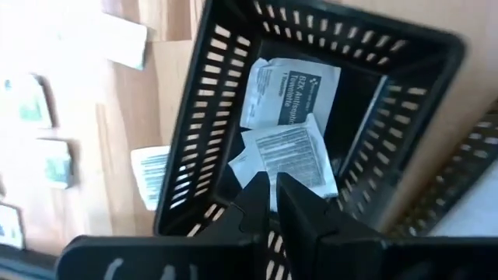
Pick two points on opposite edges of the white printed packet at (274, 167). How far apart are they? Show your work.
Actual size ≈ 6.6 cm
Endpoints: (237, 178), (327, 153)
Size in the image = sqrt((327 - 237)^2 + (178 - 153)^2) = 93 px
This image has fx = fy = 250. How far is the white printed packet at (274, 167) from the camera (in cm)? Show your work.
Distance from the camera = focal length * actual size / size in the image = 250 * 6.6 / 93 = 17.7 cm
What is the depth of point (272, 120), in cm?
17.1
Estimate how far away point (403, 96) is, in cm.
12.4
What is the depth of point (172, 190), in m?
0.158
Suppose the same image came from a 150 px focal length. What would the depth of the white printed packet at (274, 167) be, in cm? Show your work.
Distance from the camera = focal length * actual size / size in the image = 150 * 6.6 / 93 = 10.6 cm
